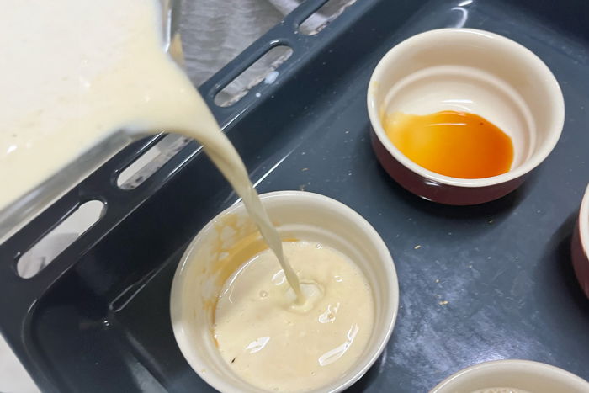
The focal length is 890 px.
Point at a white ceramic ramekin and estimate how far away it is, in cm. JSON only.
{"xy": [467, 89], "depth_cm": 42.8}
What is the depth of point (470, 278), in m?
0.384
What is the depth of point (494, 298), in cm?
38.0
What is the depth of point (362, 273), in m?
0.379
